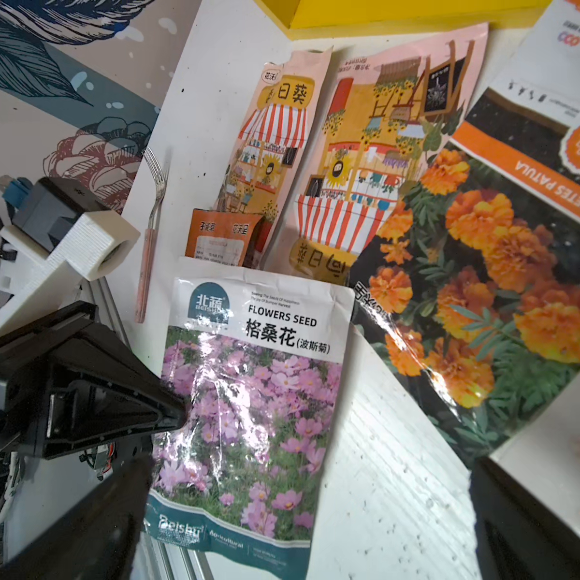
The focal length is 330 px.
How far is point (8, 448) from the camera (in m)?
0.18
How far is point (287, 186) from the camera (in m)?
0.26
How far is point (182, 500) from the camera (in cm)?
20.7
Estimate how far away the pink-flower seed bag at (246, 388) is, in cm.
19.3
